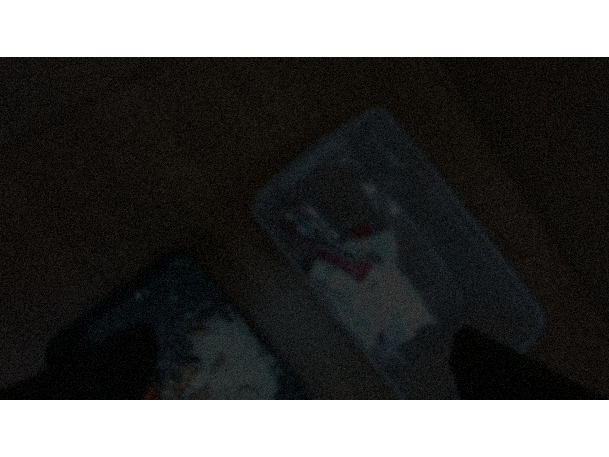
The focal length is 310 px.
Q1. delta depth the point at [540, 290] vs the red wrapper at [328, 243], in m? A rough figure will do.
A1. roughly 0.09 meters

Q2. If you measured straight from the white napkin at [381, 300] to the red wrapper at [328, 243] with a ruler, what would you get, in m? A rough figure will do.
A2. roughly 0.11 meters

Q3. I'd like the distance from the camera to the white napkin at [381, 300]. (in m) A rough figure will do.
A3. roughly 0.40 meters

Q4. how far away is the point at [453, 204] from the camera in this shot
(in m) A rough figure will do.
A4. roughly 0.35 meters

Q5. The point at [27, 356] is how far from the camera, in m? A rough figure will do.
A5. roughly 0.36 meters

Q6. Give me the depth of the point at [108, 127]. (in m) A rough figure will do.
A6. roughly 0.39 meters

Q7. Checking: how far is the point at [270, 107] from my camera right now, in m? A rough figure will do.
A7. roughly 0.42 meters

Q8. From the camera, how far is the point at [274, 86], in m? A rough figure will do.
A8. roughly 0.43 meters

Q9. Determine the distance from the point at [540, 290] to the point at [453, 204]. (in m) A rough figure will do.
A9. roughly 0.25 meters

